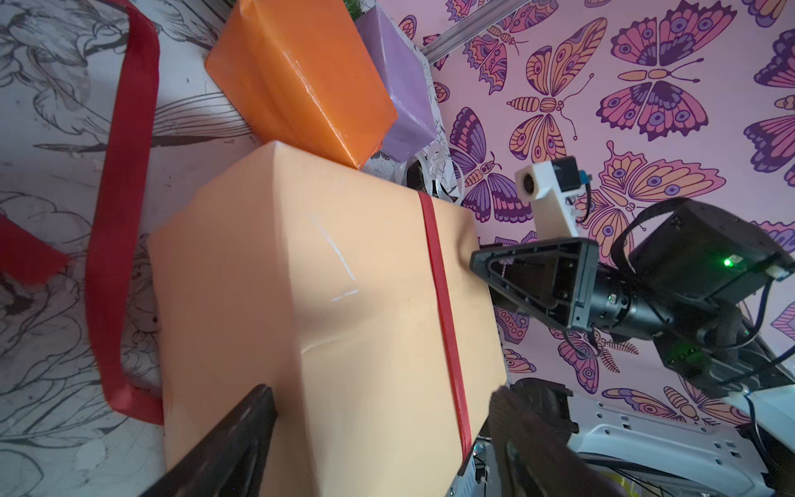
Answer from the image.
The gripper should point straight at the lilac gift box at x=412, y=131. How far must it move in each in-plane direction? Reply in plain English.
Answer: Adjust 4.0 cm right and 4.3 cm up.
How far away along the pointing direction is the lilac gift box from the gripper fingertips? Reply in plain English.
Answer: Approx. 35.4 cm.
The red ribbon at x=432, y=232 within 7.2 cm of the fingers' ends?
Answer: no
